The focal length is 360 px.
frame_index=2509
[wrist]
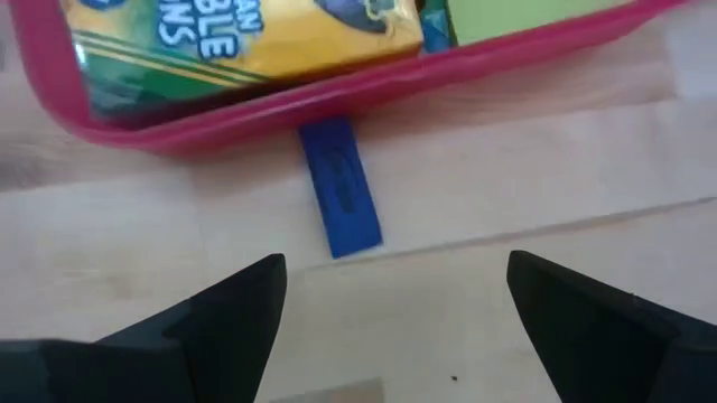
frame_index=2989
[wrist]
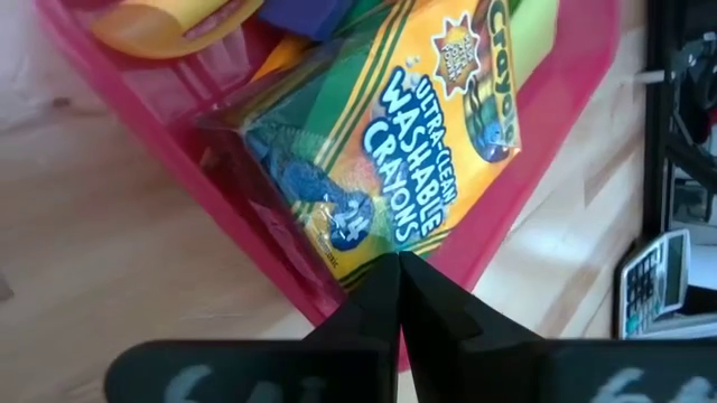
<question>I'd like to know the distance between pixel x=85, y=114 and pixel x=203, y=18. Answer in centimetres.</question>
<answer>About 3.6 centimeters apart.</answer>
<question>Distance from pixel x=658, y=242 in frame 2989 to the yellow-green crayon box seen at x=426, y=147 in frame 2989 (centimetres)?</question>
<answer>I get 48.2 centimeters.</answer>
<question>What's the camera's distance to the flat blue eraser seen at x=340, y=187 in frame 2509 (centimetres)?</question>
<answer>13.2 centimeters or so.</answer>
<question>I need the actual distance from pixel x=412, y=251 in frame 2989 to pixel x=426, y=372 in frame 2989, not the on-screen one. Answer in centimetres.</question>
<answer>I'd say 3.7 centimeters.</answer>
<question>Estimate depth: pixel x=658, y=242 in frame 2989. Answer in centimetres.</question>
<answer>Estimated at 43.5 centimeters.</answer>
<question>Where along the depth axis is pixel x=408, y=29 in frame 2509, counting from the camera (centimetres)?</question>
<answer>10.5 centimeters from the camera.</answer>
